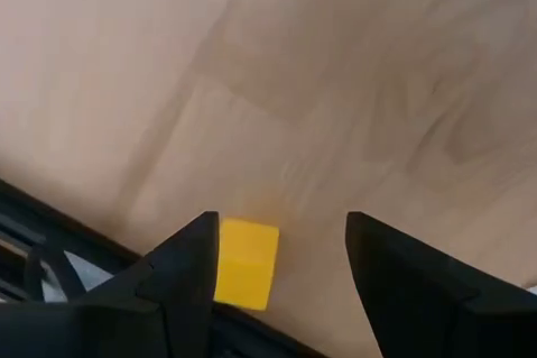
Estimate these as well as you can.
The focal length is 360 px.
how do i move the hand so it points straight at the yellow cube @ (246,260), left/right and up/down Shift 0.4 in left and 1.6 in down.
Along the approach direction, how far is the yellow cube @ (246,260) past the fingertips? Approximately 1.8 in.
